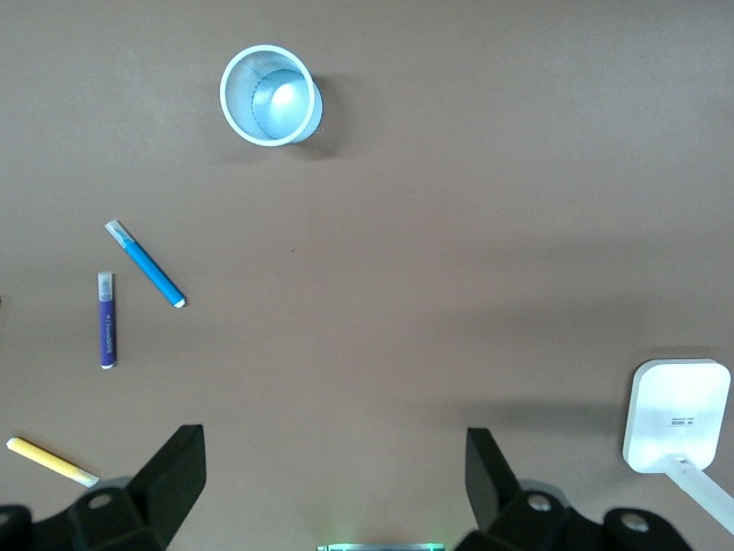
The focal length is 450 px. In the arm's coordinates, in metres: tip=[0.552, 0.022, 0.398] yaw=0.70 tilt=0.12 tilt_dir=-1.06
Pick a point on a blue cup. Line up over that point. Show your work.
Blue cup: pixel (271, 94)
Going straight down, the gripper lands at: (365, 250)
Gap right in the picture ~ -0.103 m
Gap up in the picture ~ 0.180 m
Picture right, in the arm's axes = (cos(yaw), sin(yaw)) = (cos(0.70), sin(0.70)) = (0.765, 0.644)
Picture up, in the arm's axes = (-sin(yaw), cos(yaw)) = (-0.644, 0.765)
Move = gap right * picture right + gap up * picture up = -0.103 * (0.765, 0.644) + 0.180 * (-0.644, 0.765) = (-0.195, 0.071) m
Goal = tip + move = (0.552, 0.022) + (-0.195, 0.071) = (0.357, 0.093) m
Length of the move = sqrt((-0.195)**2 + 0.071**2) = 0.208 m
Lined up before moving (within 0.02 m)? 0.208 >= 0.02, so no
